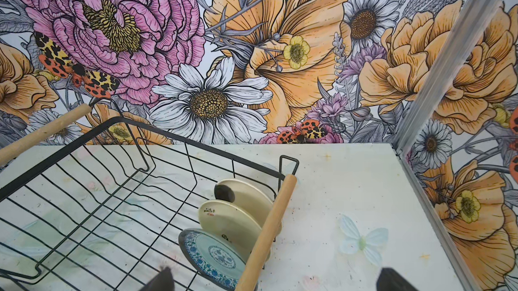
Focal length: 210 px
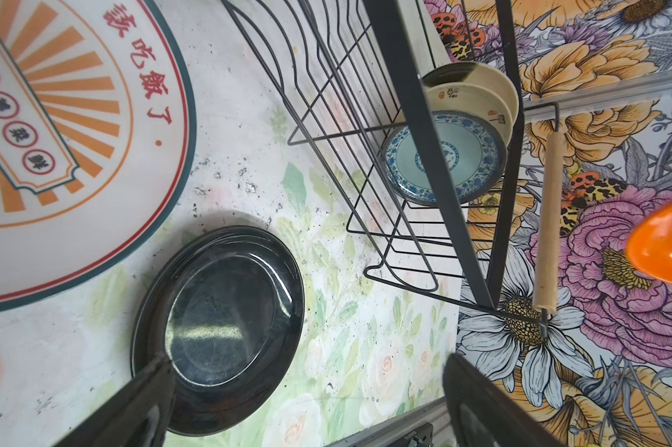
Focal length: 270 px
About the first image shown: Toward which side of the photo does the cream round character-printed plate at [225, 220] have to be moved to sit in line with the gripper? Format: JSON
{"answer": "right"}
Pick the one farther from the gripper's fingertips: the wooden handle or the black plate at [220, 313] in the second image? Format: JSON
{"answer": "wooden handle"}
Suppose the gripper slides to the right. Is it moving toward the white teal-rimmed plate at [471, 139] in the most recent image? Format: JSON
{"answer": true}
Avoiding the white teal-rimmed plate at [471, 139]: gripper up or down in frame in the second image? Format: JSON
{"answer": "down"}
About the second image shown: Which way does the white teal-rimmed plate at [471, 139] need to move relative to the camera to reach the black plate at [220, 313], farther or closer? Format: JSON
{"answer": "closer"}
